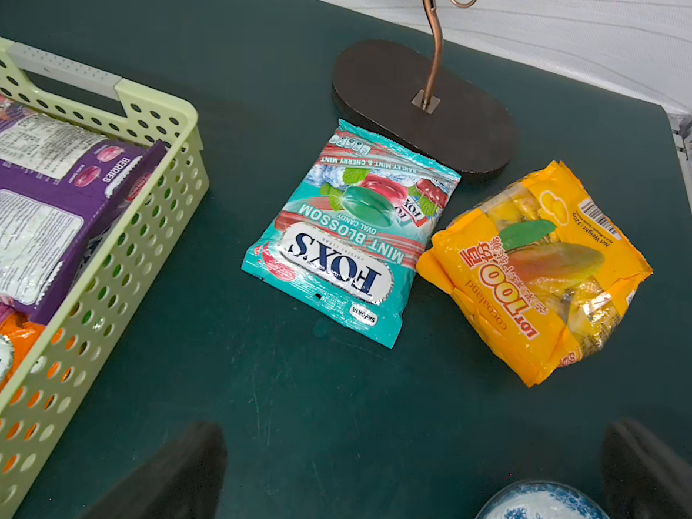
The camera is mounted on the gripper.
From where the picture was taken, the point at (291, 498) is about 29.2 cm away.
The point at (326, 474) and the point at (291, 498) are 2.5 cm apart.
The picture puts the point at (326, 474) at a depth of 29.9 cm.
